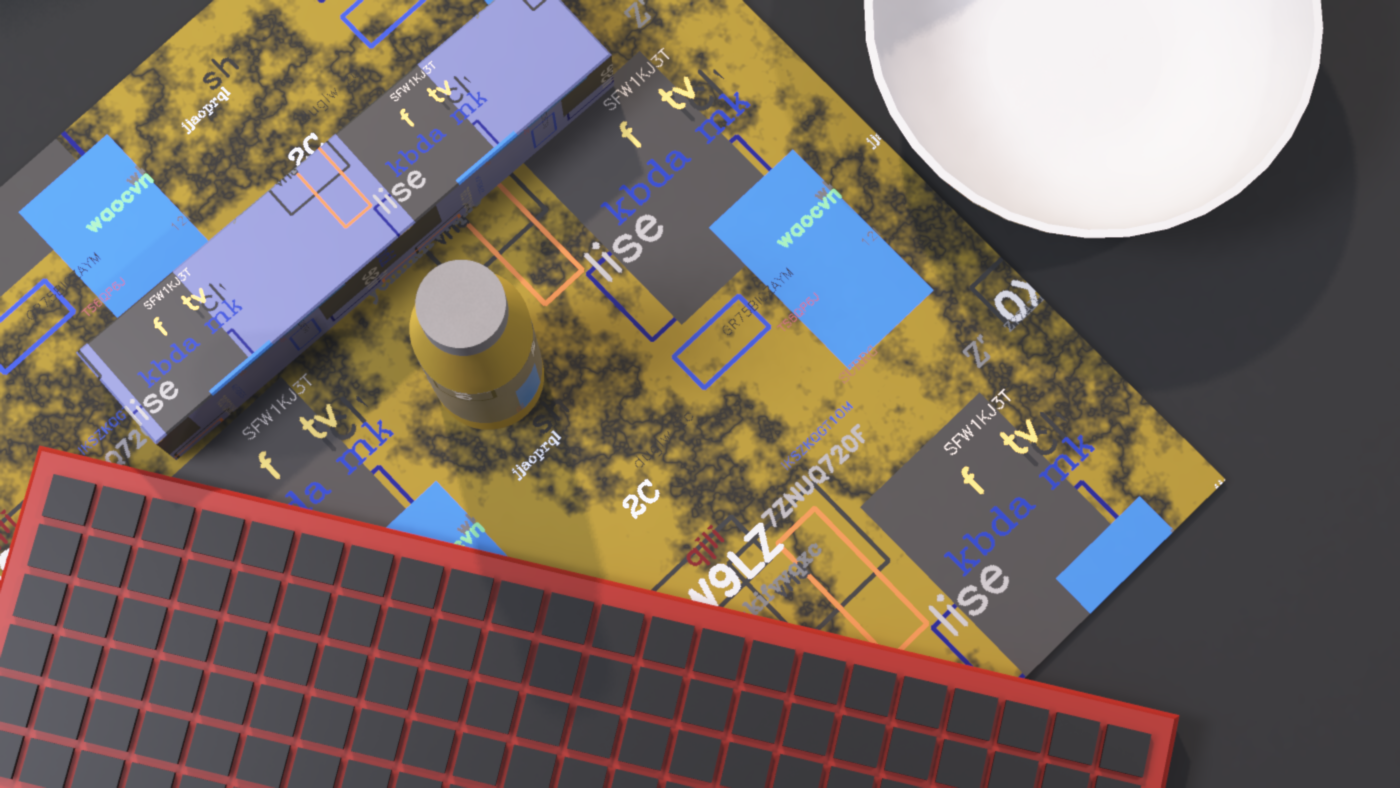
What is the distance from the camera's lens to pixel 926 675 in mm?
885

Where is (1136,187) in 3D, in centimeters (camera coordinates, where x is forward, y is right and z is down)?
(92.4, 16.7, -7.9)

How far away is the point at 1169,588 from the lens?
90.9cm

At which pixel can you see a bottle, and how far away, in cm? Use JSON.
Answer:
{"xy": [477, 345], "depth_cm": 79.8}

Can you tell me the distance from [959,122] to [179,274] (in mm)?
301

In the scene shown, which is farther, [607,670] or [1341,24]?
[1341,24]

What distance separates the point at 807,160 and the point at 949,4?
0.083 metres

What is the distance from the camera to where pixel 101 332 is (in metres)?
0.882

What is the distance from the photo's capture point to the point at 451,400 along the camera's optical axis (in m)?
0.867

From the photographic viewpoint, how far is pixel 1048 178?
929 mm

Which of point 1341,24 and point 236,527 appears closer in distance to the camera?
point 236,527

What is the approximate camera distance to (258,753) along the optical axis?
2.870ft

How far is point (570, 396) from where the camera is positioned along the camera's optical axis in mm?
918

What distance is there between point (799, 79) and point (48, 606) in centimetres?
34.7

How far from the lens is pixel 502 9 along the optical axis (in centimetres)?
90.7

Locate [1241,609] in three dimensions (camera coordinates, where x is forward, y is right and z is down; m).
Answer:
(0.908, 0.204, 0.081)

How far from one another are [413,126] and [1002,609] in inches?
11.20
